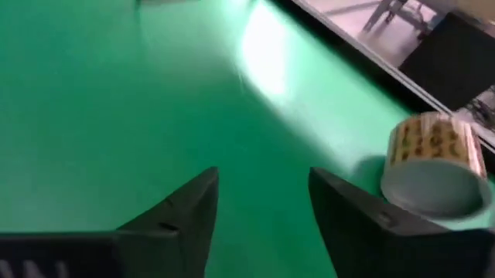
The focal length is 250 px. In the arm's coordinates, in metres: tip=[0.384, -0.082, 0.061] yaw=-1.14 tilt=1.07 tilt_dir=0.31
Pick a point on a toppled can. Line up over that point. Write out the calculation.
Toppled can: pixel (433, 167)
Where the gripper would land: (237, 234)
Offset right in the picture ~ 0.135 m
Offset up in the picture ~ 0.043 m
Picture right, in the arm's axes = (cos(yaw), sin(yaw)) = (cos(-1.14), sin(-1.14)) = (0.418, -0.909)
Picture up, in the arm's axes = (-sin(yaw), cos(yaw)) = (0.909, 0.418)
Move = offset right * picture right + offset up * picture up = 0.135 * (0.418, -0.909) + 0.043 * (0.909, 0.418) = (0.096, -0.105) m
Goal = tip + move = (0.384, -0.082) + (0.096, -0.105) = (0.480, -0.187) m
Distance to move = sqrt(0.096**2 + (-0.105)**2) = 0.142 m
Lined up before moving (within 0.02 m)? 0.142 >= 0.02, so no
